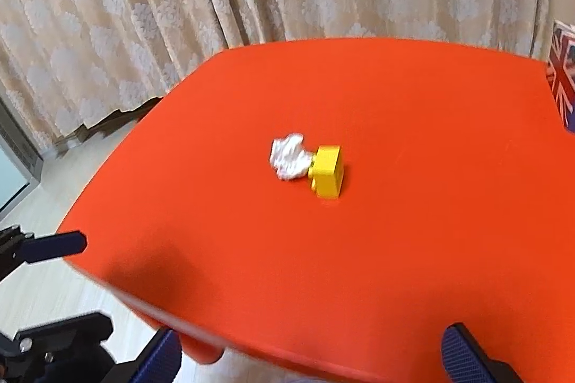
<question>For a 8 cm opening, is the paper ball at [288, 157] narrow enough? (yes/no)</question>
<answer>Yes</answer>
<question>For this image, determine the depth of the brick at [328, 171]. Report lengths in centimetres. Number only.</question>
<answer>27</answer>
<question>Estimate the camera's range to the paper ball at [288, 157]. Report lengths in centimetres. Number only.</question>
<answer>29</answer>
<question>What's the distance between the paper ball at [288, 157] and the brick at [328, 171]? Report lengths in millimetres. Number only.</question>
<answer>46</answer>
